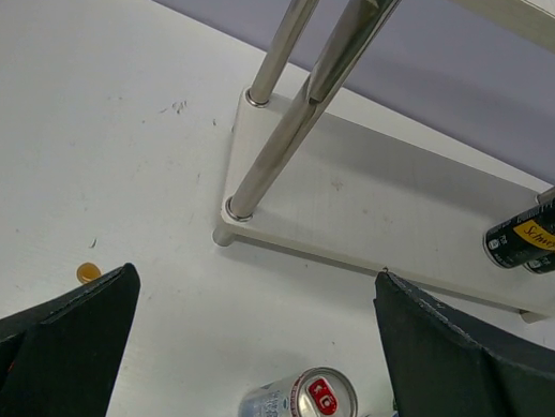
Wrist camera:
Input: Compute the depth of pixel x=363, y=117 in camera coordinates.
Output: 67.0 cm
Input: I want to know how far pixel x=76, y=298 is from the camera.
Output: 10.8 cm
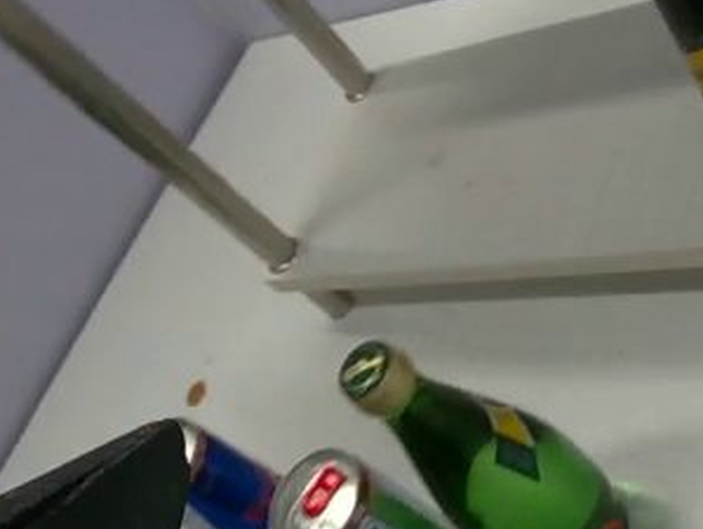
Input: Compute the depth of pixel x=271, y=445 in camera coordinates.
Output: 66.2 cm
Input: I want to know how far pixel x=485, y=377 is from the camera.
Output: 57.0 cm
